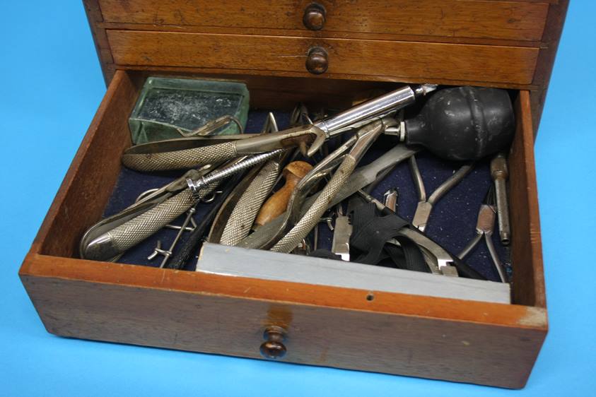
the surgical pliers near <486, 232> camera depth ... 86.7 cm.
the wooden handled tool near <283, 193> camera depth ... 87.5 cm.
Euclidean the wooden handled tool near <283, 193>–point <314, 69> ... 9.4 cm.
point <358, 217> observed depth ... 85.3 cm.
point <330, 165> z-depth ... 86.1 cm.
lens-to-point <417, 294> distance ... 76.5 cm.
